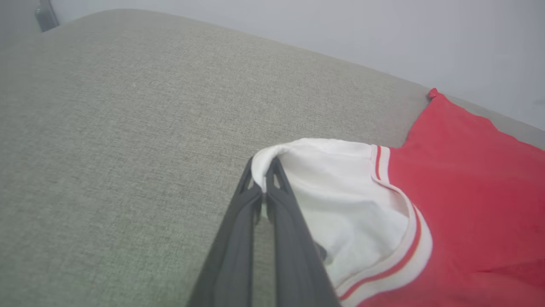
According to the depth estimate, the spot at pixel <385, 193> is 0.178 metres from the camera.
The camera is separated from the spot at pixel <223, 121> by 0.200 metres.
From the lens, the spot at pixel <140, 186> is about 0.145 metres away.
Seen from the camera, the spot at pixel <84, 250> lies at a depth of 0.116 metres.
